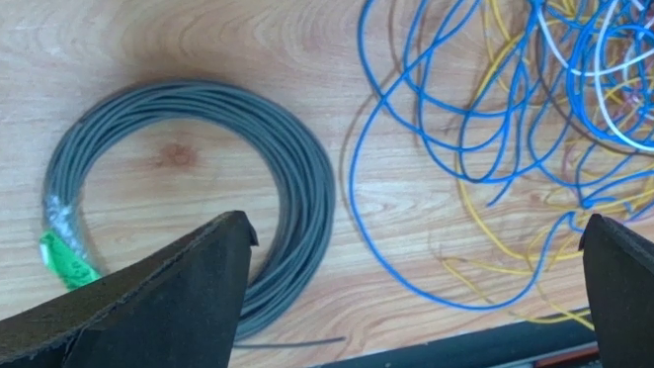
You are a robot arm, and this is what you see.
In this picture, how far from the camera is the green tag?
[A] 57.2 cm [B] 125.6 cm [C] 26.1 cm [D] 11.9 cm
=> C
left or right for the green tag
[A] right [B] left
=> B
